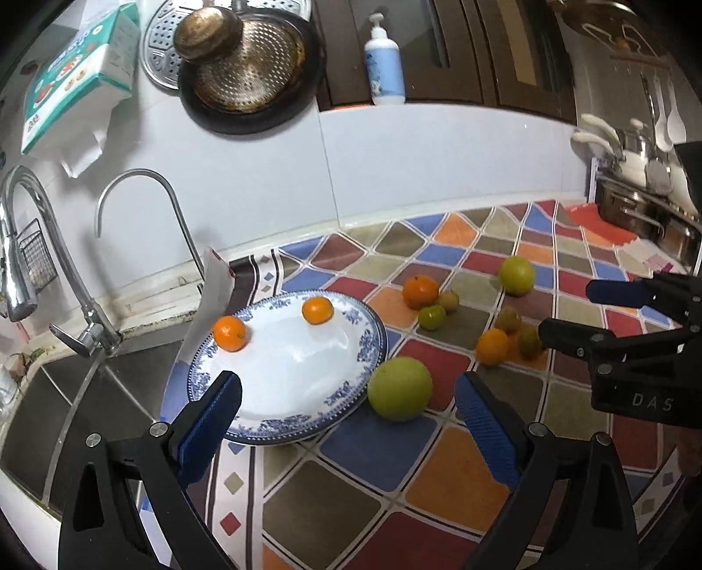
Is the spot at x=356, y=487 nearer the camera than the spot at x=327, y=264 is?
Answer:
yes
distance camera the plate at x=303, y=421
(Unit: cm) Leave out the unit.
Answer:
19.9
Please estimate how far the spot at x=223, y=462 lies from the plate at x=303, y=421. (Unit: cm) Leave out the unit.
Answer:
8.2
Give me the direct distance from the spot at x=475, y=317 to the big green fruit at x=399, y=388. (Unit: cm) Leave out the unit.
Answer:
15.6
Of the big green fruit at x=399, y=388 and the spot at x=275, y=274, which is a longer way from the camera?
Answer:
spot at x=275, y=274
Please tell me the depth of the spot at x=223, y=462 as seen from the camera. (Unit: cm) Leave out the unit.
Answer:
17.9
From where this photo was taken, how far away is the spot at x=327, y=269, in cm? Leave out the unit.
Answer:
43.2
